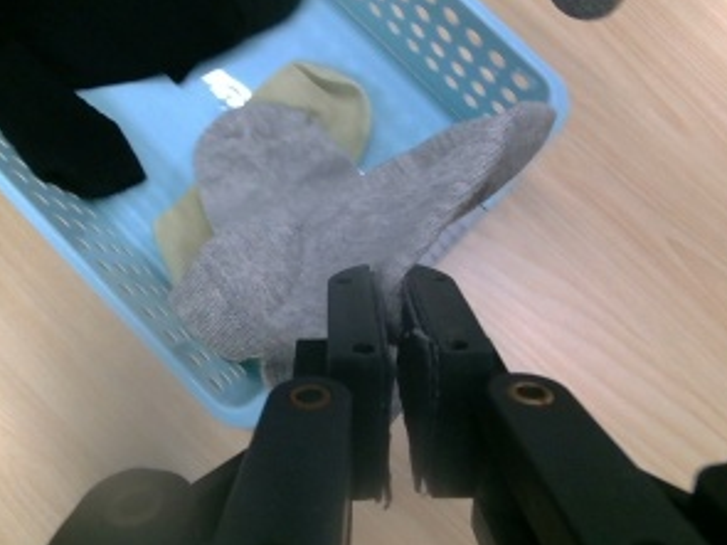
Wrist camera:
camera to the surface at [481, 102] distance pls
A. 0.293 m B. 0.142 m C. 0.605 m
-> A
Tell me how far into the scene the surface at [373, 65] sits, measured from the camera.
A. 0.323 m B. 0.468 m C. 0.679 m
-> A
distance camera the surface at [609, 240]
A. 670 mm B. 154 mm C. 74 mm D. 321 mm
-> D
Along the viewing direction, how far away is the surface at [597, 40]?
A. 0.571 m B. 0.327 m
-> B
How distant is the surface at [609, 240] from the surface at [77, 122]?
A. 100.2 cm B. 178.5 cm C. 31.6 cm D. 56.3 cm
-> C
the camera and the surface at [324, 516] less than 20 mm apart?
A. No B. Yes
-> A
